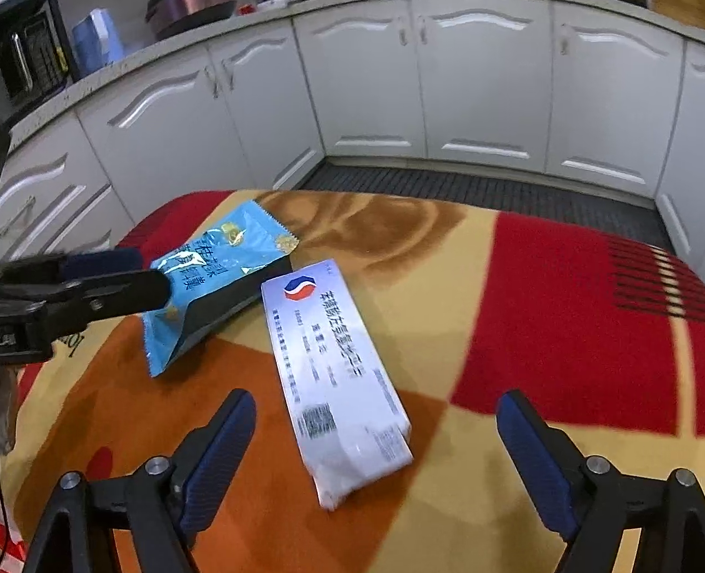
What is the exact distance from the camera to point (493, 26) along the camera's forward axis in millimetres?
771

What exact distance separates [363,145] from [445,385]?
4.379 feet

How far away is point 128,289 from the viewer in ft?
0.40

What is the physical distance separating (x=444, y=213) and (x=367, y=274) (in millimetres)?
78

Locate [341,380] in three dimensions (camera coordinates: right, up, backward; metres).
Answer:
(-0.005, -0.040, -0.141)

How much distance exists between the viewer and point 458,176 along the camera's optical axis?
1.23 meters

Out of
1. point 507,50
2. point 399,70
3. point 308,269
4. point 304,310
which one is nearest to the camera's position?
point 304,310

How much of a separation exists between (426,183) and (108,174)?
1.04 metres

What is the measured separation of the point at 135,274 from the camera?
128mm

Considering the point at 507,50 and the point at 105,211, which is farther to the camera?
the point at 507,50

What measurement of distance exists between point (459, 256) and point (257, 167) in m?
1.03

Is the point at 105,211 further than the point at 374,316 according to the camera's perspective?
Yes

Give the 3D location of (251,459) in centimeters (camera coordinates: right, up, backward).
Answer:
(-4.8, -8.1, -14.2)

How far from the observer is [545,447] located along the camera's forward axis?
0.07 metres

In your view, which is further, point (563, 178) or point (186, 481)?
point (563, 178)

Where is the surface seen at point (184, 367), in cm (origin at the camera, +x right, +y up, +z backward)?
(-10.4, -4.9, -18.9)

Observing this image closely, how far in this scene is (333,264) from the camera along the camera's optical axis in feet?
0.64

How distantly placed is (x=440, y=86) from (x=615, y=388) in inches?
46.29

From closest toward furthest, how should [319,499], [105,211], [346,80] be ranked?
[319,499] < [105,211] < [346,80]

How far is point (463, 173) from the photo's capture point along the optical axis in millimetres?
1236

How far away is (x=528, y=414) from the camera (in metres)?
0.09

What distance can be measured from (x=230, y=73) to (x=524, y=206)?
104.4 centimetres

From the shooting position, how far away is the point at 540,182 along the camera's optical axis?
1101mm
